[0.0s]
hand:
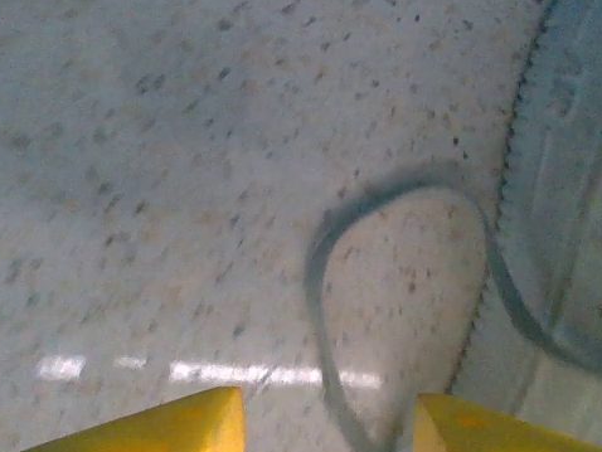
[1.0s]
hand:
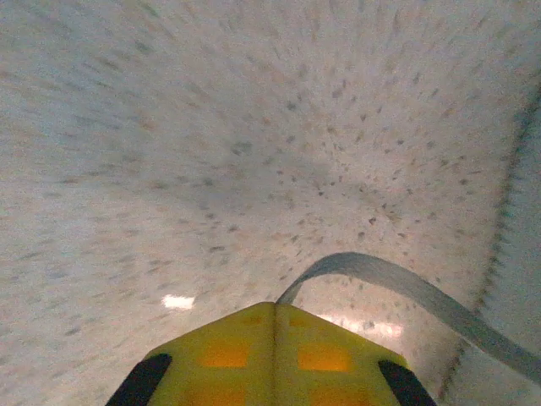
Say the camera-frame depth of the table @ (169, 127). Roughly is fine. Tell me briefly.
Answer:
It's roughly 115 millimetres from the lens.
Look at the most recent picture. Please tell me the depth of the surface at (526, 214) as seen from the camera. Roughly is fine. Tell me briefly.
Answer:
Approximately 115 millimetres.
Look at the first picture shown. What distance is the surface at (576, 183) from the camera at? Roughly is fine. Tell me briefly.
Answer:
The depth is 117 millimetres.
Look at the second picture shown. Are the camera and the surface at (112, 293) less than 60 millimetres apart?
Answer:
No.
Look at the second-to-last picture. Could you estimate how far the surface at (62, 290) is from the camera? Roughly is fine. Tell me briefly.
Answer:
Maybe 129 millimetres.
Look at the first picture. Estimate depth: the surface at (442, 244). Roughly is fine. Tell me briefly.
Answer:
The camera is 148 millimetres from the surface at (442, 244).
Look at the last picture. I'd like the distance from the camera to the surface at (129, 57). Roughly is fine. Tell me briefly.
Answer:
Maybe 109 millimetres.
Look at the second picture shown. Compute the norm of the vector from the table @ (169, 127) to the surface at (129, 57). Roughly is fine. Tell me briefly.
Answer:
They're about 26 millimetres apart.
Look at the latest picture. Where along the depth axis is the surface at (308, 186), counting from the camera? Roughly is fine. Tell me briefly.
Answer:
About 122 millimetres from the camera.
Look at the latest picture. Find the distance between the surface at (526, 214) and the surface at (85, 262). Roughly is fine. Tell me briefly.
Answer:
About 164 millimetres, straight-line.
